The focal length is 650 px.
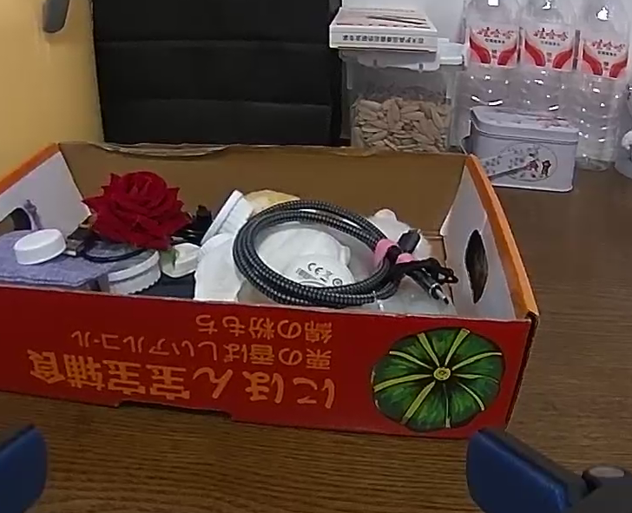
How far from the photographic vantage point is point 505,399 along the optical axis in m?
0.285

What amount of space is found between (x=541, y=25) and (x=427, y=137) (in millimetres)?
191

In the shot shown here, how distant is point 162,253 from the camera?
37.9 centimetres

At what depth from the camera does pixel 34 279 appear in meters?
0.326

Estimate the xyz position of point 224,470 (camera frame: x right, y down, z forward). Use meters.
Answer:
(-0.041, 0.097, 0.280)

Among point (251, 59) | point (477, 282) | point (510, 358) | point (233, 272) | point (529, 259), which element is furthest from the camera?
point (251, 59)

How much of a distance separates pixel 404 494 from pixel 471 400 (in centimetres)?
5.3

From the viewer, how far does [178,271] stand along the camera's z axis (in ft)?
1.230

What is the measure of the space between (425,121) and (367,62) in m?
0.081

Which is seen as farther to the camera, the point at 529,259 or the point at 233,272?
the point at 529,259

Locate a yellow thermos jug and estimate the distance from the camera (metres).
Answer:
(20, 36), 0.499 metres

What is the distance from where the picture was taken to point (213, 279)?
0.339m

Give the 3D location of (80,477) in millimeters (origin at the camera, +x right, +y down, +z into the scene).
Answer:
(-107, 102, 270)

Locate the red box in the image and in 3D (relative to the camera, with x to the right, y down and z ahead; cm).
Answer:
(224,369), at (-4.2, 5.2, 29.1)

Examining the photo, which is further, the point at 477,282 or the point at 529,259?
the point at 529,259

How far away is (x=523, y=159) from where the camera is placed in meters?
0.608

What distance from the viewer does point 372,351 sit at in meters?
0.278

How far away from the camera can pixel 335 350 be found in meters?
0.280

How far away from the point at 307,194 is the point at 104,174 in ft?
0.546
